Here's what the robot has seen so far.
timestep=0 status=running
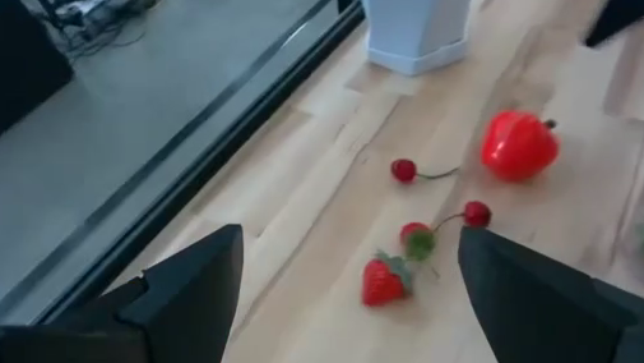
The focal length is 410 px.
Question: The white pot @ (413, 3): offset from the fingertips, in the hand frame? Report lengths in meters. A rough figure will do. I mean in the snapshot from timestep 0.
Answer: 0.09 right, 0.07 up, 0.37 forward

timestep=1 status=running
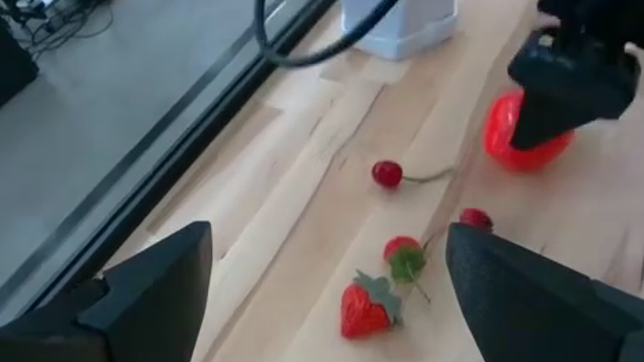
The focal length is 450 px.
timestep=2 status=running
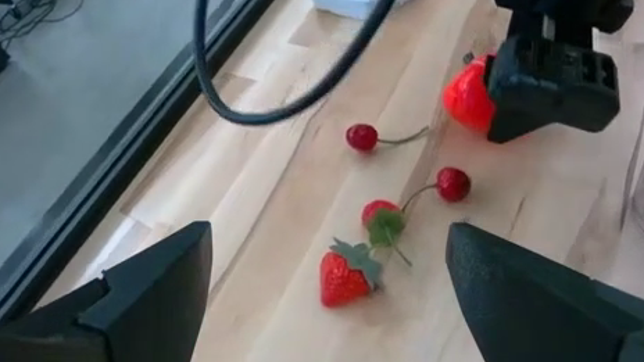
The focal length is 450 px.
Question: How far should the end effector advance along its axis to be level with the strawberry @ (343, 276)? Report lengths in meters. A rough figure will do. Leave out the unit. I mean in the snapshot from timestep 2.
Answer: 0.14

